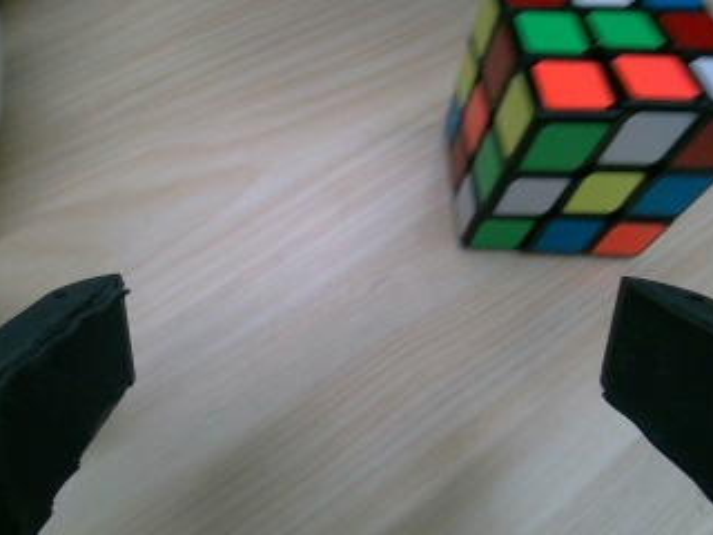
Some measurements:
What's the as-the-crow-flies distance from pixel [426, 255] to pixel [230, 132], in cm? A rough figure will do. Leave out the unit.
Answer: 8
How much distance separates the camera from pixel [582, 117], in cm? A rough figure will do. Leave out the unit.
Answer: 11
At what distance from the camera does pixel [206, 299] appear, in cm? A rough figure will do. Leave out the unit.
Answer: 14
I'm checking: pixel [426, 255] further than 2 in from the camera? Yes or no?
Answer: Yes
